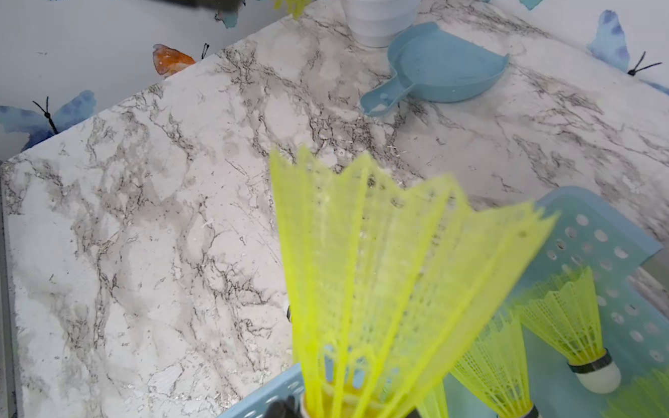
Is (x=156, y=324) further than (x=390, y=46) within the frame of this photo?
No

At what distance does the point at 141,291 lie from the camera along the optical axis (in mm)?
331

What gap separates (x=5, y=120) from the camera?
19.65 inches

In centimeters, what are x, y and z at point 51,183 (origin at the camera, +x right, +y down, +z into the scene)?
(-36.4, -3.0, 42.9)

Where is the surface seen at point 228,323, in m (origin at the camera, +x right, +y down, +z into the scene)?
(-0.097, 0.098, 0.304)

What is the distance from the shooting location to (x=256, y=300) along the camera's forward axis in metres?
0.313

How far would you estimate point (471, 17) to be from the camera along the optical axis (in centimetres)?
50.8

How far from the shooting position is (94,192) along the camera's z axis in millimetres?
412

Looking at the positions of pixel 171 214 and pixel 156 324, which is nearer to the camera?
pixel 156 324

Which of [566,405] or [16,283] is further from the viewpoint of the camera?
[16,283]

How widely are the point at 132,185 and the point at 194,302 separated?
18.3cm

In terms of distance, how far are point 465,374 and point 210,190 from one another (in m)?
0.311

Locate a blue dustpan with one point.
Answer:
(440, 70)

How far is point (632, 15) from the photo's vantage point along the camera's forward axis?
0.387 metres

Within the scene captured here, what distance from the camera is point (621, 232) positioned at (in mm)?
221

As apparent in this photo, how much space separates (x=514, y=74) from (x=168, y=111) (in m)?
0.461

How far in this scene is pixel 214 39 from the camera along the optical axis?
1.950 ft

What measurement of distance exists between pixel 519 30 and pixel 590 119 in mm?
169
